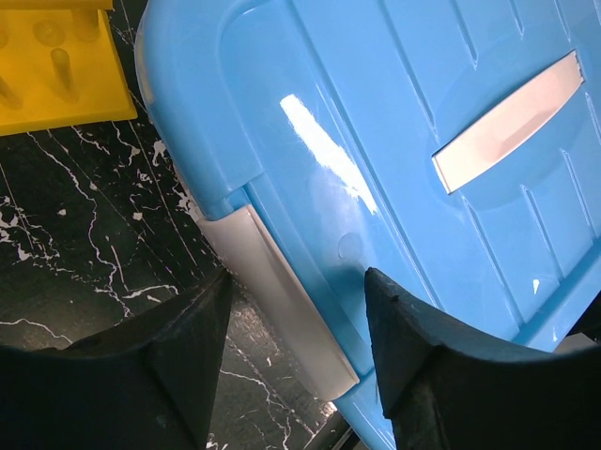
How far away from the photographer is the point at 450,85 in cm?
17.1

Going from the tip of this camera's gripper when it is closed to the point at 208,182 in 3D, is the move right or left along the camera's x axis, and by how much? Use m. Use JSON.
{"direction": "left", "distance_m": 0.028}

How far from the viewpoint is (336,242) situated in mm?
142

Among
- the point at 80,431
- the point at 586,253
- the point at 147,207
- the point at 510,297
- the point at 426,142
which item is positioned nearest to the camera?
the point at 80,431

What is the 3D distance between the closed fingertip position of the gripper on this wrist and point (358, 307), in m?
0.027

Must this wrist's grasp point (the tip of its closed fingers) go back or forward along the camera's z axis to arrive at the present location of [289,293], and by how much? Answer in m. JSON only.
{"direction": "back", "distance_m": 0.021}

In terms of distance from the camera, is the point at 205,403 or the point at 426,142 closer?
the point at 205,403

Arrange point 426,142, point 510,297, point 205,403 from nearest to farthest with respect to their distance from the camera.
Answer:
point 205,403 < point 426,142 < point 510,297

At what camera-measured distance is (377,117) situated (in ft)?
0.506

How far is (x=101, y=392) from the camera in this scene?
53 millimetres

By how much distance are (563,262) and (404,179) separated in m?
0.125

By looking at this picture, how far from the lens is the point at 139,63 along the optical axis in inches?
4.41

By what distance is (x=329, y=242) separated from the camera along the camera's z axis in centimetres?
14.0

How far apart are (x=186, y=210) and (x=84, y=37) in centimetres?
13.6

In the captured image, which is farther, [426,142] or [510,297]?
[510,297]

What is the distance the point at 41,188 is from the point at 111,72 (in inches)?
3.72

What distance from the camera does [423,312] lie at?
0.096 meters

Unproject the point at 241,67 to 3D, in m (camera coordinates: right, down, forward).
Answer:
(-0.021, -0.056, 0.126)

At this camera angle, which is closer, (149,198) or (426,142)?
(426,142)

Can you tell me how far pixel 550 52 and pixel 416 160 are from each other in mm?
117

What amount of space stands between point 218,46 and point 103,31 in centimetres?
19.4

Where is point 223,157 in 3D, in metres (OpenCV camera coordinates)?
(-0.025, -0.023, 0.117)

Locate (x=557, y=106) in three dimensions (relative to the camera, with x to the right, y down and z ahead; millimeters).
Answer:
(144, -69, 204)

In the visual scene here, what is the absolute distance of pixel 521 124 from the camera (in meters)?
0.191

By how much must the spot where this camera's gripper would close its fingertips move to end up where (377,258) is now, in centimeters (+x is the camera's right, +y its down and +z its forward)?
(3.4, -0.7, 0.4)

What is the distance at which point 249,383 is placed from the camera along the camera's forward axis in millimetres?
316

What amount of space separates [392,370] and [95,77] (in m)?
0.268
